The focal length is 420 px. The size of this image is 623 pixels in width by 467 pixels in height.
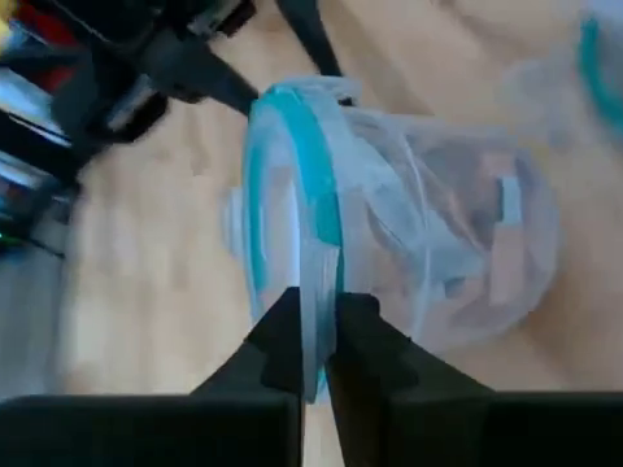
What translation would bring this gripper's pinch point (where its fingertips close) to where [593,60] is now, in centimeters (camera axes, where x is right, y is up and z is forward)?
(13.6, 10.3, 10.6)

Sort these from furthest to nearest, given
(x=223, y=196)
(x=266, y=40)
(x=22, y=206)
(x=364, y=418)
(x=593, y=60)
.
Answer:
(x=22, y=206), (x=266, y=40), (x=223, y=196), (x=593, y=60), (x=364, y=418)

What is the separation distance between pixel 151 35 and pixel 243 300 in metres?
0.18

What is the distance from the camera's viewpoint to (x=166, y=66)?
18.0 centimetres

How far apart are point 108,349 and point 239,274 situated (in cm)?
16.6

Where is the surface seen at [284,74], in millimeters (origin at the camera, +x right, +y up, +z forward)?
(-24, 140, 370)

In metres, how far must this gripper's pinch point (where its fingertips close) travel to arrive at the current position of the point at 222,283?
0.22

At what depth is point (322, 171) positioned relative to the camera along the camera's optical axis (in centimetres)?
10.4

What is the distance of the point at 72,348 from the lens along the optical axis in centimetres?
41.0

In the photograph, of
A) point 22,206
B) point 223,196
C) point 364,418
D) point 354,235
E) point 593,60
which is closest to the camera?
point 364,418

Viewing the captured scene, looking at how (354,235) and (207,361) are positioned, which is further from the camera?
(207,361)

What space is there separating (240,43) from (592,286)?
1.276 feet

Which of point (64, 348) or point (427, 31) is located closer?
point (427, 31)

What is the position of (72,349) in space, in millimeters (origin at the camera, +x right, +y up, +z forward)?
(-244, -118, 408)

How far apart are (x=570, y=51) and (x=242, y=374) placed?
247mm

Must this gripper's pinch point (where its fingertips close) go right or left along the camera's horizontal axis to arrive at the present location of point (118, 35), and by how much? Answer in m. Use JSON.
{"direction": "left", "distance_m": 0.084}

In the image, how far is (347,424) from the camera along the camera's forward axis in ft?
0.26

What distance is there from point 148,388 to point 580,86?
1.110ft

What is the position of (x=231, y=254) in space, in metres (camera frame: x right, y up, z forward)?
(-0.062, -0.016, 0.321)

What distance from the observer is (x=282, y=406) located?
34 millimetres

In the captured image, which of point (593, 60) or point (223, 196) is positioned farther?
point (223, 196)

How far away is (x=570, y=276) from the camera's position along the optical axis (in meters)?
0.19

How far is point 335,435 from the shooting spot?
22.0cm

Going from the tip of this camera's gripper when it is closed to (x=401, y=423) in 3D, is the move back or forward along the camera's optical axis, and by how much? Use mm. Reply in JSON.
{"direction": "back", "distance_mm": 55}

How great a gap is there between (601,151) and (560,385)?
0.11 meters

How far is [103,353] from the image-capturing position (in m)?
0.37

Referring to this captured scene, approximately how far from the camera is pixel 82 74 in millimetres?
180
